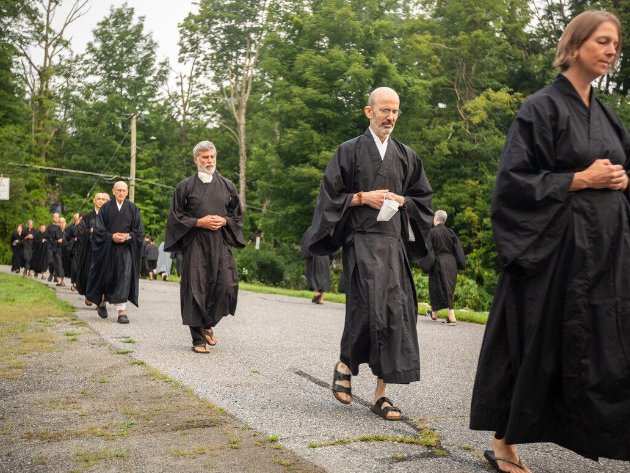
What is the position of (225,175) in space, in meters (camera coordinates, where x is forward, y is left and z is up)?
(46.63, 5.88, 4.00)

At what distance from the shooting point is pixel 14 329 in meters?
9.16

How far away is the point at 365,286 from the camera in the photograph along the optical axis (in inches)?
195

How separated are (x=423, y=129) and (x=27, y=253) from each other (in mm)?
17669

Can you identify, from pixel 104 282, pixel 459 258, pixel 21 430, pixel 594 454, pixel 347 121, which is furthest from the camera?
pixel 347 121

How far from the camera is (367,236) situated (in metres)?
5.12

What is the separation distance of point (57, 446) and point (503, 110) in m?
30.3

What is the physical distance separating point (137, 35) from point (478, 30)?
29135 mm

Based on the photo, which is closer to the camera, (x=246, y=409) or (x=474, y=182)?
(x=246, y=409)

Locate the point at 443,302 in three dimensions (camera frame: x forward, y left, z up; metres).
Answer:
(12.92, -2.35, -1.20)

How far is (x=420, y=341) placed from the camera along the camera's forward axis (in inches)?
374

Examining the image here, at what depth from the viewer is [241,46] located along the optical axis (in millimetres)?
44398

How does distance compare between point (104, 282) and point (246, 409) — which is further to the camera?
point (104, 282)

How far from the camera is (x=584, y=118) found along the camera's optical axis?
3.54 metres

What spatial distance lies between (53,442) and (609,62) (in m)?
3.66

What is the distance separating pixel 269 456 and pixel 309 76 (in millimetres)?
27272

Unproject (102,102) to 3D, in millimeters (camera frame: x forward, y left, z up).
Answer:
(47471, 14216, 8957)

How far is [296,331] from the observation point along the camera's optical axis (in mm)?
10204

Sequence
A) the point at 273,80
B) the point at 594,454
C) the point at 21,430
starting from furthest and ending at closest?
the point at 273,80
the point at 21,430
the point at 594,454

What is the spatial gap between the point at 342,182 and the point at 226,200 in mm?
3437

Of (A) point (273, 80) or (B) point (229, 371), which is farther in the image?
(A) point (273, 80)

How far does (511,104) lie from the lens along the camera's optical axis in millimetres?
31431

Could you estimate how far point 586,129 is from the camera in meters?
3.52
